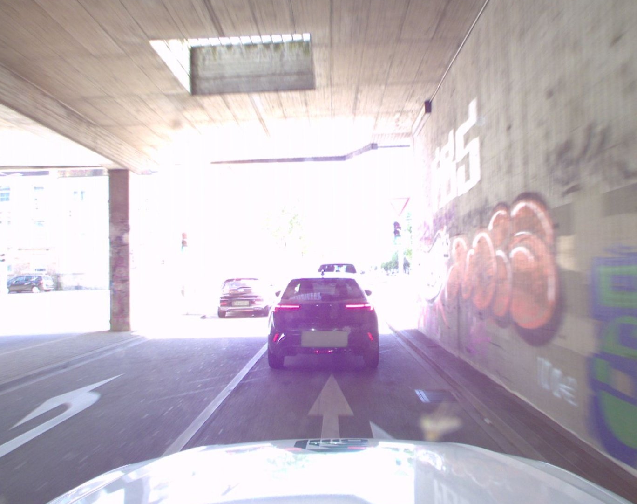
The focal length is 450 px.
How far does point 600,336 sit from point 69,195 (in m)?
49.4

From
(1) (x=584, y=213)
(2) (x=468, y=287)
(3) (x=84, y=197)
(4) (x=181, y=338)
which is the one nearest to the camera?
(1) (x=584, y=213)

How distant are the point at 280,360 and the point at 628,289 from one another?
4.69 m

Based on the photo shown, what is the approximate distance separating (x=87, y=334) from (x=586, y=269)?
10527 mm

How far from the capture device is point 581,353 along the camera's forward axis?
3697 millimetres

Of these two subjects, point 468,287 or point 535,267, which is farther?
point 468,287

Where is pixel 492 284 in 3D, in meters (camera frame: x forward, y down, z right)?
(5.81, 0.42, 2.27)

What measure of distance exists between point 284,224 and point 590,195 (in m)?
47.9

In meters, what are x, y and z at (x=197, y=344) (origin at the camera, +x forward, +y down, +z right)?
(9.61, 1.97, -2.56)

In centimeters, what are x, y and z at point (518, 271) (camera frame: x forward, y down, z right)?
(496, 22, 223)

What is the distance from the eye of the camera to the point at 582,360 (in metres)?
3.66

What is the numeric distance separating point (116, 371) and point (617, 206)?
6.84 m

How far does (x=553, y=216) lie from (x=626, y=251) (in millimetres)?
1067

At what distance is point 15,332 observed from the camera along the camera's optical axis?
1250 cm

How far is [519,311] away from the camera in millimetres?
4957

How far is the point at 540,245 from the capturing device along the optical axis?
175 inches

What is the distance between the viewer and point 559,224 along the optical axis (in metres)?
4.05

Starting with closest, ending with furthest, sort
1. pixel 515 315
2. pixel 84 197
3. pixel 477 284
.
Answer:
pixel 515 315 < pixel 477 284 < pixel 84 197

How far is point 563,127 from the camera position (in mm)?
3972

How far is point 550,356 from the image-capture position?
4237 millimetres

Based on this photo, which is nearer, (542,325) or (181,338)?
(542,325)

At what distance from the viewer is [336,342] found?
6.55 meters

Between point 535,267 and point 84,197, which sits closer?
point 535,267
